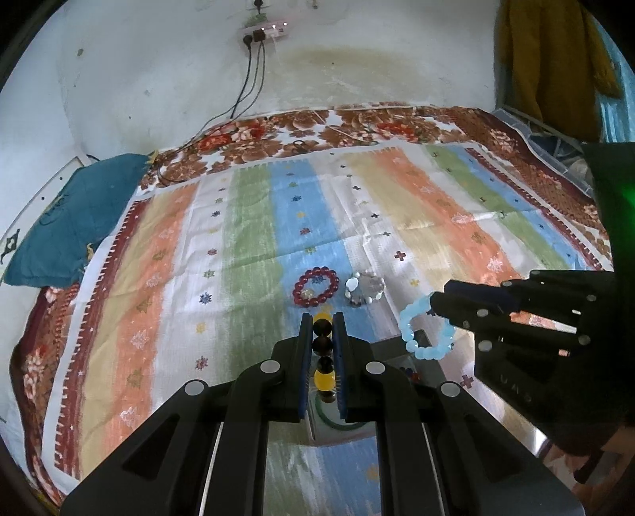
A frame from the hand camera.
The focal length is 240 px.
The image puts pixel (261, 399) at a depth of 2.5 in.
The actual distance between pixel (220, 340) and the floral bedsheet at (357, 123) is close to 32.9 in.
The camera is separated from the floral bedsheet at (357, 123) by 31.2 in.
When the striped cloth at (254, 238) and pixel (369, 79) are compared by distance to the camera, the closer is the striped cloth at (254, 238).
